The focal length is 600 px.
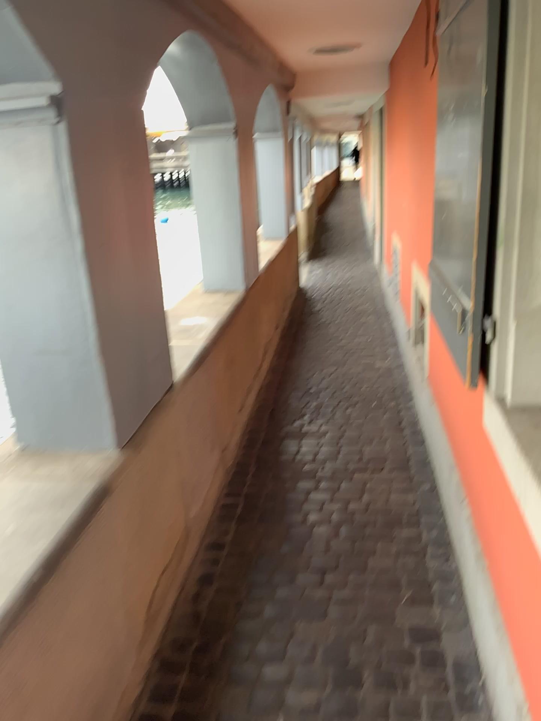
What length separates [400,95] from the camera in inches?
163

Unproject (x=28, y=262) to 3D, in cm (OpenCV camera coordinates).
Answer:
(-64, -24, 160)

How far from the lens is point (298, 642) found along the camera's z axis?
1.90 meters

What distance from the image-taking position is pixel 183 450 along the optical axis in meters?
2.19

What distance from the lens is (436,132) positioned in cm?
208

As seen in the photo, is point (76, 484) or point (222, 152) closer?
point (76, 484)

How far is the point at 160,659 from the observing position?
1.86 metres

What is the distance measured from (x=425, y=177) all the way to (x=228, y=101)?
1.48 meters

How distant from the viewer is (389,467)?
2.90 m

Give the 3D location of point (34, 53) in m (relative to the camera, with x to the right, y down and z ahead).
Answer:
(-0.53, -0.67, 1.36)

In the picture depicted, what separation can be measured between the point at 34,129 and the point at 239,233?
7.15 ft

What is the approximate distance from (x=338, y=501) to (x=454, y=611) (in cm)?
77

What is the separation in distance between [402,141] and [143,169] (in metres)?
2.87

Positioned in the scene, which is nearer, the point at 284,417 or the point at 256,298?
the point at 284,417

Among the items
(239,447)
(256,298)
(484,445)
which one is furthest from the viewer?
(256,298)

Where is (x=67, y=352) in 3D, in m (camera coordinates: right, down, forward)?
(-0.56, 0.00, 1.67)

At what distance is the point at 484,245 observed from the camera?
1643mm

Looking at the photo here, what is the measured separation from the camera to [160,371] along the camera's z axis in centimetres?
203

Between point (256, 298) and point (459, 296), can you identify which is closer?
point (459, 296)

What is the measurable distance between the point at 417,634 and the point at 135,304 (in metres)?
1.36

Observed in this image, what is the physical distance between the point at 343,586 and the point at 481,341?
1.01 meters

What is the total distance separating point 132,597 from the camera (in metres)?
1.69

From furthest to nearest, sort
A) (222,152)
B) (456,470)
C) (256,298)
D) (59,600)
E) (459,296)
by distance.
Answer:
(256,298), (222,152), (456,470), (459,296), (59,600)
